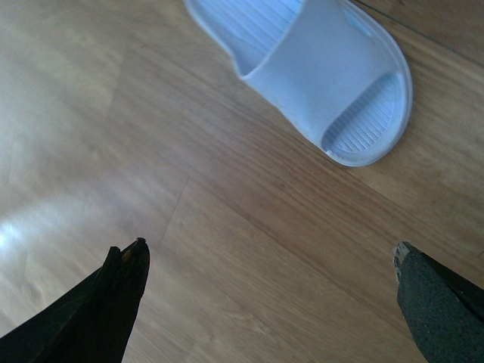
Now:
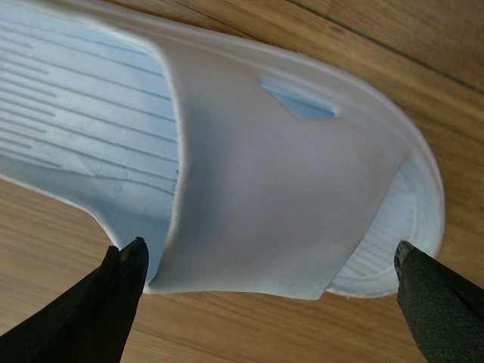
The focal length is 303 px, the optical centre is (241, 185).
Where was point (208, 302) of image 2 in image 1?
[299, 199]
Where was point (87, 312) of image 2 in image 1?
on the gripper
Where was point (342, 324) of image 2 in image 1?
[392, 226]
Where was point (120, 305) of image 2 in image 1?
on the gripper
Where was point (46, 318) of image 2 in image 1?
on the gripper
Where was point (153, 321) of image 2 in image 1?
[260, 214]
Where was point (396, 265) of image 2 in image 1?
on the gripper
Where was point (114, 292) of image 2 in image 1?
on the gripper
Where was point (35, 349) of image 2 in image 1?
on the gripper
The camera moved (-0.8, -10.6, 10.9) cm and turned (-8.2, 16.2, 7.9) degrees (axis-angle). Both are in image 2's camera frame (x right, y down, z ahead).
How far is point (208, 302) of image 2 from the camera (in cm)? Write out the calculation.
In image 1: (299, 199)
Lens distortion: small
With the camera's turn undone = (299, 199) rotated by (8.2, -16.2, -7.9) degrees = (211, 153)
Shift in y = 153 - 302 = -149 px
Pixels from centre = 153 - 185 = -32 px
Depth = (focal length * move down - pixels from centre * move ahead) / shift = (303 * (-10.6) - (-32) * 10.9) / (-149) = (-3211.8 - (-348.8)) / (-149) = -2863 / (-149) = 19.2 cm
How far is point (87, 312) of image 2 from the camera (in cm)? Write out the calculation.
In image 1: it moves with the camera, so can't triangulate
Depth ≈ 6.7 cm
